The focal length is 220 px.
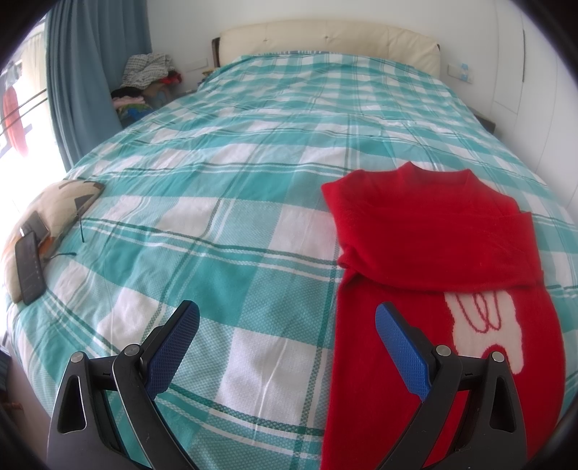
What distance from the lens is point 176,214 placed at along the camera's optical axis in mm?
298

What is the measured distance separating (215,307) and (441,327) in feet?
0.711

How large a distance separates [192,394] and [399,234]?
266 mm

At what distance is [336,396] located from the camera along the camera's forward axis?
138 millimetres

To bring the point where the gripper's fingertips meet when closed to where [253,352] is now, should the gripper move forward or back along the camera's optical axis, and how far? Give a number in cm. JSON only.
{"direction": "forward", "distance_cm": 3.9}

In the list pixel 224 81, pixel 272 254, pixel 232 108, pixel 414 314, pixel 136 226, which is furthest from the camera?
pixel 224 81

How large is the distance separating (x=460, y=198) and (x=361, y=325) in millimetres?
274

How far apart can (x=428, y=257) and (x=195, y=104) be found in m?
1.132

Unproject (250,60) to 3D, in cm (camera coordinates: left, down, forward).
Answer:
(23.7, -118.6, 111.4)

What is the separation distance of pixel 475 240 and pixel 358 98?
81.5 centimetres

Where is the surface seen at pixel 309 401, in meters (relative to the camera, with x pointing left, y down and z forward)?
(-0.018, 0.124, 0.138)

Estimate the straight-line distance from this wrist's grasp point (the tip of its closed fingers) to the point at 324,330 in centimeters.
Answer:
7.6

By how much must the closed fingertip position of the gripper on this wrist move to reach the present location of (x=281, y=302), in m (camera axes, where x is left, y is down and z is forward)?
(0.004, 0.023, 0.071)

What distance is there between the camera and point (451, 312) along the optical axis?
16.6cm

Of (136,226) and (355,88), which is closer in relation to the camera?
(136,226)

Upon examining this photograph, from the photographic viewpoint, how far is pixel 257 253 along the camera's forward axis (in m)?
0.246

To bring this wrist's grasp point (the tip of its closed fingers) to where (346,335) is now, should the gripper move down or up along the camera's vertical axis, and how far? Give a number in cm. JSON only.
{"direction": "down", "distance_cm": 4.7}

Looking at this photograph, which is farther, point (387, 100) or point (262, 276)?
point (387, 100)

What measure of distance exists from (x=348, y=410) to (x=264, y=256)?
17.4 cm

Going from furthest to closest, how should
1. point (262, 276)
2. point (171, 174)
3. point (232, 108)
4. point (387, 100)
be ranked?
point (387, 100) > point (232, 108) > point (171, 174) > point (262, 276)

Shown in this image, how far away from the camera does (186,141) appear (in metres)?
0.494

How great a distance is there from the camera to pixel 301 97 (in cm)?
74.3

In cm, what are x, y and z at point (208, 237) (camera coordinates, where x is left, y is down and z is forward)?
(9.6, -0.3, 26.5)

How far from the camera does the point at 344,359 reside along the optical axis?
16.0 cm

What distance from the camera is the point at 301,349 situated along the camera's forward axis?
17.0 cm

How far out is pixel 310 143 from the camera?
1.317 feet

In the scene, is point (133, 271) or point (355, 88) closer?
point (133, 271)
